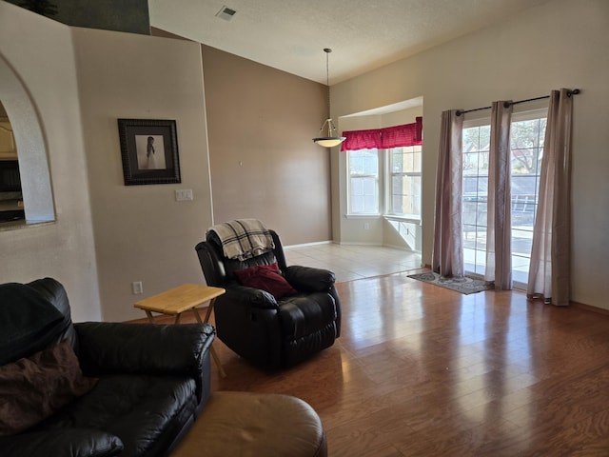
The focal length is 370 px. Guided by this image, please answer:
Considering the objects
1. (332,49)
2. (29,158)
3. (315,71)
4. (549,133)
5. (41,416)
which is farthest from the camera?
(315,71)

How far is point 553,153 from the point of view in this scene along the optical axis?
350 centimetres

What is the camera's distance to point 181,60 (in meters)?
3.68

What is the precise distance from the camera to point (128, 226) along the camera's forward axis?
3588 millimetres

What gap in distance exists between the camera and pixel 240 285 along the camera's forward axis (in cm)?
286

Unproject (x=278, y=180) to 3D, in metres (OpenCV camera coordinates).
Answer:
(-0.47, -0.85, 6.63)

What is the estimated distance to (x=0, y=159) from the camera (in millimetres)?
4086

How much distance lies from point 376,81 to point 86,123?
412 centimetres

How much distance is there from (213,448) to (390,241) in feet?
19.2

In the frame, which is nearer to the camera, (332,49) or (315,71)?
(332,49)

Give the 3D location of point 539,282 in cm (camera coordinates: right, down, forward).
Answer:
(238, 55, 378)

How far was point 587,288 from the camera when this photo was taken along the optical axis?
11.5 feet

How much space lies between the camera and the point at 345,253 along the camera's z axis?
6.32 m

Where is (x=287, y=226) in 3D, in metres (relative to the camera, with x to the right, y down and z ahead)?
(-0.30, -0.04, 6.81)

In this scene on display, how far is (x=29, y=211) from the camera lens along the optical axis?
300cm

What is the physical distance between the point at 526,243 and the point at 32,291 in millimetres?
4293

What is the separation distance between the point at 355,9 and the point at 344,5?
132mm

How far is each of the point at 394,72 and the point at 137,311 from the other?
4580 millimetres

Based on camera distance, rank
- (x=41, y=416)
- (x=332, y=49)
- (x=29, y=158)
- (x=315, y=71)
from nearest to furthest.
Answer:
(x=41, y=416) → (x=29, y=158) → (x=332, y=49) → (x=315, y=71)

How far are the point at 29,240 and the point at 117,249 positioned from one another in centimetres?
86

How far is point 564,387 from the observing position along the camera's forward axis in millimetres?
2262

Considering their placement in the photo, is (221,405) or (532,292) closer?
(221,405)
